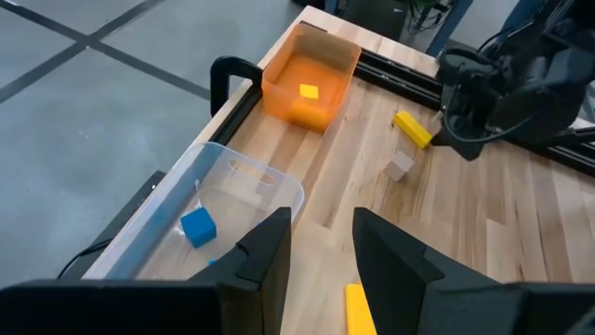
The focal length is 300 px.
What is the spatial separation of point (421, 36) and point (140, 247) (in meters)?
2.73

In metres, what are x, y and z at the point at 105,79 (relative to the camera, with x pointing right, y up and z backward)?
(-1.045, 0.489, -1.609)

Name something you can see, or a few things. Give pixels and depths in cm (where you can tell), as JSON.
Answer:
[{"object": "blue cube", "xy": [197, 226], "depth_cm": 32.9}, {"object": "yellow cube", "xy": [309, 92], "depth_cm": 49.5}, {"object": "clear tray", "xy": [280, 187]}]

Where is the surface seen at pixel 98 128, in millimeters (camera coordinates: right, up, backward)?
(-965, 199, -1432)

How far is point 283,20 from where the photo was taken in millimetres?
2276

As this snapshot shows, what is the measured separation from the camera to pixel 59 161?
130.5cm

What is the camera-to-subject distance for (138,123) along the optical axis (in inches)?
58.74

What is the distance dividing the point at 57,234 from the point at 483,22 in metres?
2.69

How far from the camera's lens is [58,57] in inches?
64.20

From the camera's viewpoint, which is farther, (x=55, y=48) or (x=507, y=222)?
(x=55, y=48)

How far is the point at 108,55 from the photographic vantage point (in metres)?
1.72

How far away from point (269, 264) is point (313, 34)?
0.56m

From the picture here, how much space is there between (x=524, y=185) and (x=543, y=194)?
0.112ft

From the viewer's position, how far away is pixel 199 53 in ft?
6.16

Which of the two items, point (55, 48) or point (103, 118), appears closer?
point (103, 118)

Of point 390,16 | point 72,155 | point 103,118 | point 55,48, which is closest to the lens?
point 72,155

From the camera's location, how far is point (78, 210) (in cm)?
120.2

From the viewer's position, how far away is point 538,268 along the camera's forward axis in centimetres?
43.2
